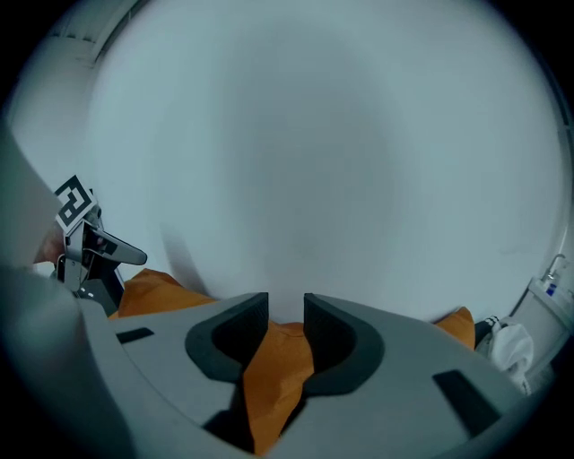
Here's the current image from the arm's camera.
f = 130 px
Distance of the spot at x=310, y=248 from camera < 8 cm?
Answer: no
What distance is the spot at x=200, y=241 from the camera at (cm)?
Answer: About 23.7 cm.
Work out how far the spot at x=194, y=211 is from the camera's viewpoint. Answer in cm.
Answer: Around 22.2 cm.
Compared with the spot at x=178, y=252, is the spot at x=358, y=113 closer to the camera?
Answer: yes
